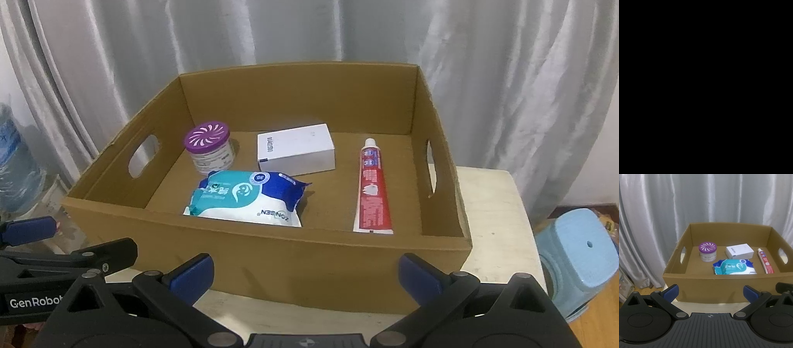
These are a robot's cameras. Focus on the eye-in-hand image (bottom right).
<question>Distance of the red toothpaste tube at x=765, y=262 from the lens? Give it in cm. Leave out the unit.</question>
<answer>30.0</answer>
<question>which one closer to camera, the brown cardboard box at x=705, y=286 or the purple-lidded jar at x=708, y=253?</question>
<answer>brown cardboard box</answer>
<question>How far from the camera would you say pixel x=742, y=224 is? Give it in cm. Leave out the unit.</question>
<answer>34.2</answer>
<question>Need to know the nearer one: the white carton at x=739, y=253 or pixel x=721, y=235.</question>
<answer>white carton at x=739, y=253</answer>
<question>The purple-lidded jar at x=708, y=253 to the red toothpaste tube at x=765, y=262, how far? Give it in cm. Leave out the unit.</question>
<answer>20.5</answer>
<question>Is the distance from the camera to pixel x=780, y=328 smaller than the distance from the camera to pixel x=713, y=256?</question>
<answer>yes</answer>
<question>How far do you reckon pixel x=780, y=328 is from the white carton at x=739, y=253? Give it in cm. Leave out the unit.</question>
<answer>30.7</answer>
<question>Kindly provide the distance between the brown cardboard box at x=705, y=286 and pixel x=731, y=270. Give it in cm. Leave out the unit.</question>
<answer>9.6</answer>
